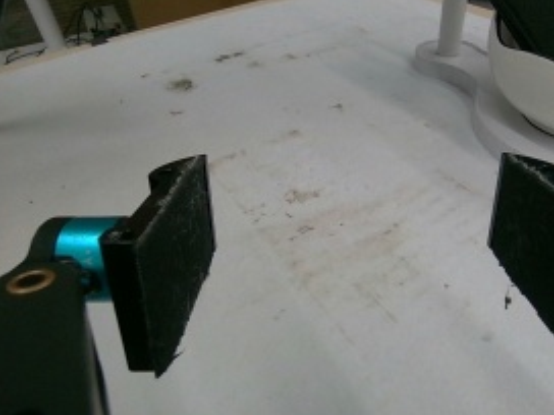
Q1. How much distance separates the camera from the point at (117, 234)?
A1. 7.8 centimeters

Q2. Is the point at (245, 326) nearer than 10 centimeters to the camera or not? True or false?
A2. False

Q3. Distance from the point at (434, 45) to the point at (404, 49)?
A3. 3.8 centimeters

Q4. Compared with the point at (202, 326), is the point at (404, 49) farther from the camera? True or false?
A4. True

Q5. So how far away from us is the point at (351, 198) in this picture?
A5. 26.8 centimeters

Q6. Give me the depth of the point at (434, 45).
A6. 39.8 centimeters

Q7. Distance of the point at (170, 407) from the lens?
A7. 18.3 centimeters

